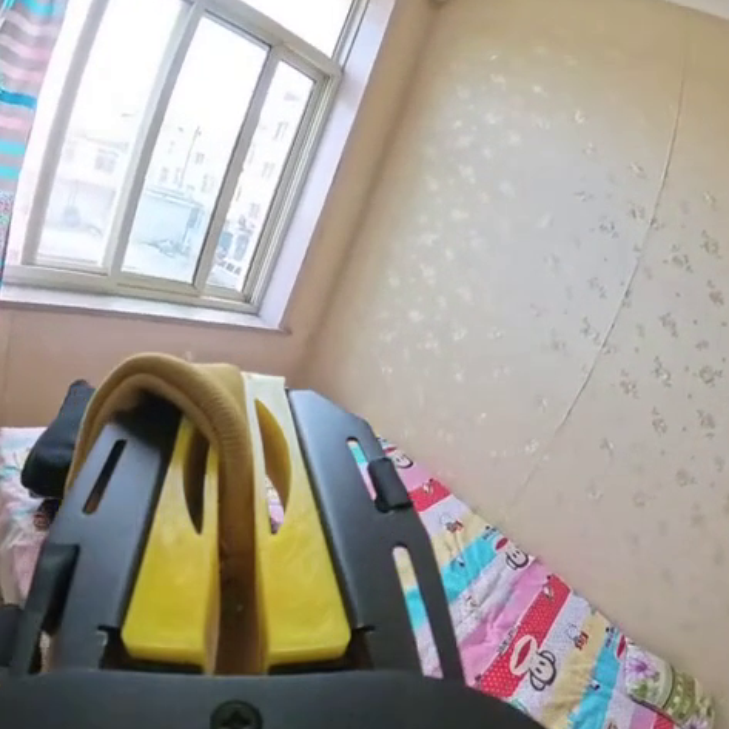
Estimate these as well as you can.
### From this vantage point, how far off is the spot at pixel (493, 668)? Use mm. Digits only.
1239

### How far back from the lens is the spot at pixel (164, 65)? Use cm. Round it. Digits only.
158

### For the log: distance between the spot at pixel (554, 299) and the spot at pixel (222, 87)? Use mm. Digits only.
1951

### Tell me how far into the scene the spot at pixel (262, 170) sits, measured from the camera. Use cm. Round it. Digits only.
234

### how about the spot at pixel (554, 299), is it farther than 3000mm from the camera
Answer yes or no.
no

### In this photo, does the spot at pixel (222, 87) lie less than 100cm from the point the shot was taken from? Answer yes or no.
no

